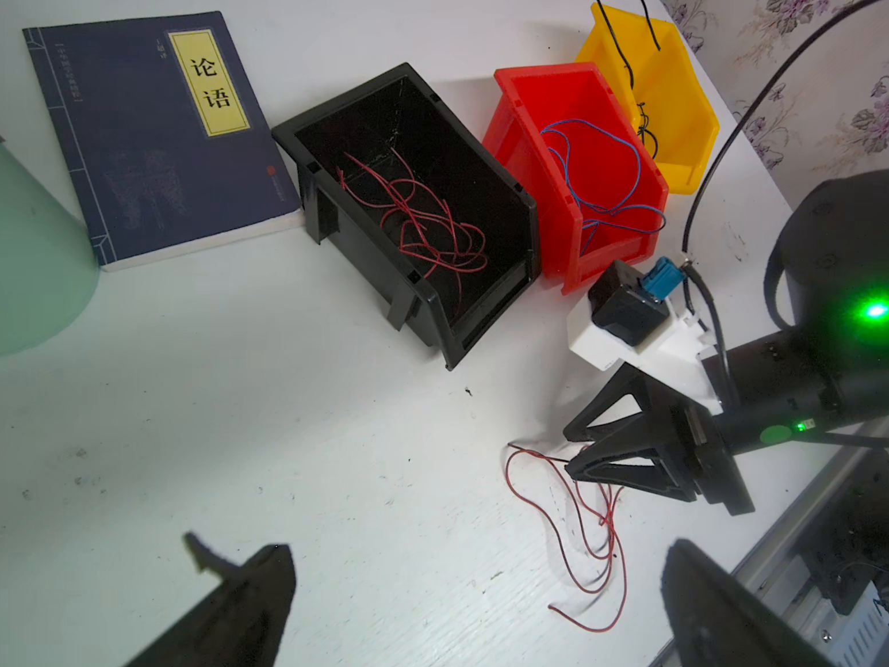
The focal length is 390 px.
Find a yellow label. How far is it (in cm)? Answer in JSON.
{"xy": [219, 109], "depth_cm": 30.2}
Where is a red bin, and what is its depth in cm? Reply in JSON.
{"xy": [550, 94], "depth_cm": 36.9}
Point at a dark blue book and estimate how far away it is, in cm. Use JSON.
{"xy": [181, 183], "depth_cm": 27.8}
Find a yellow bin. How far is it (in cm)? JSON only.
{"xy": [679, 113], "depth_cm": 44.8}
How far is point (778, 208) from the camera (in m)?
0.558
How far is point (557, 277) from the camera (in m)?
0.360
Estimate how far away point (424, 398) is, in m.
0.301
